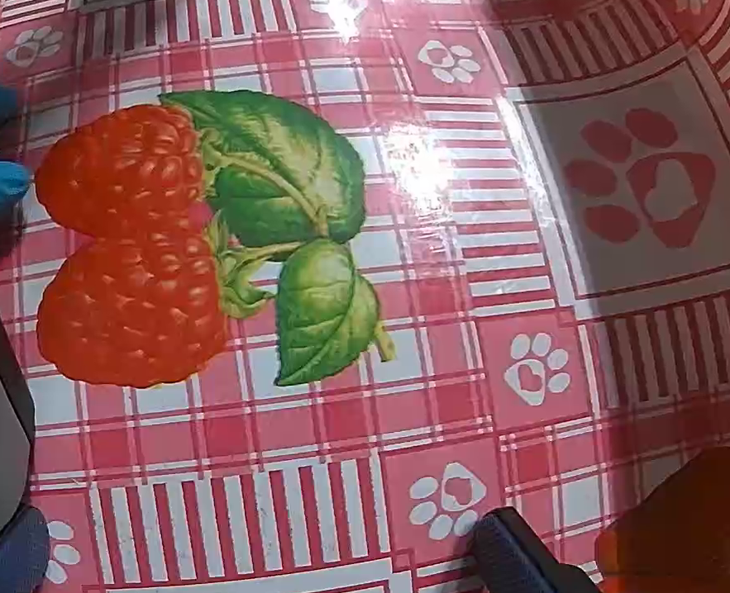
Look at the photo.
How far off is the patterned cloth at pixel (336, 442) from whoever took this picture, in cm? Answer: 12.6 centimetres.
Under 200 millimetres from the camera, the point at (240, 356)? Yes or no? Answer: Yes.
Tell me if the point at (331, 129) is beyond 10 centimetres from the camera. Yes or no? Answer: Yes.
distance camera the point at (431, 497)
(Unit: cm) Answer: 12.7 centimetres.
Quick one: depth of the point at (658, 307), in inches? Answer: 5.8 inches.
